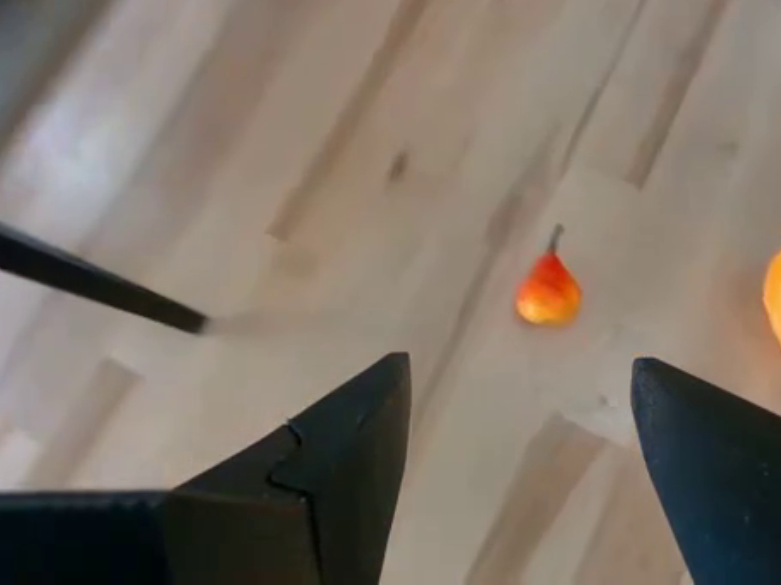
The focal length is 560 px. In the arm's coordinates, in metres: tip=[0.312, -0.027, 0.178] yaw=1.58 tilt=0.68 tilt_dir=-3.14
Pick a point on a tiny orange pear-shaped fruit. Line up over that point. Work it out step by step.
Tiny orange pear-shaped fruit: at (548, 294)
Spot straight below the gripper: (494, 433)
Gap right in the image ≈ 0.026 m
Gap up in the image ≈ 0.062 m
Image right, in the arm's axes = (cos(yaw), sin(yaw)) = (cos(1.58), sin(1.58)) = (-0.009, 1.000)
Image up, in the arm's axes = (-sin(yaw), cos(yaw)) = (-1.000, -0.009)
Move = gap right * image right + gap up * image up = 0.026 * (-0.009, 1.000) + 0.062 * (-1.000, -0.009) = (-0.062, 0.025) m
Goal = tip + move = (0.312, -0.027) + (-0.062, 0.025) = (0.250, -0.002) m
Length of the move = sqrt((-0.062)^2 + 0.025^2) = 0.067 m
Lined up before moving (within 0.02 m)? 0.067 >= 0.02, so no
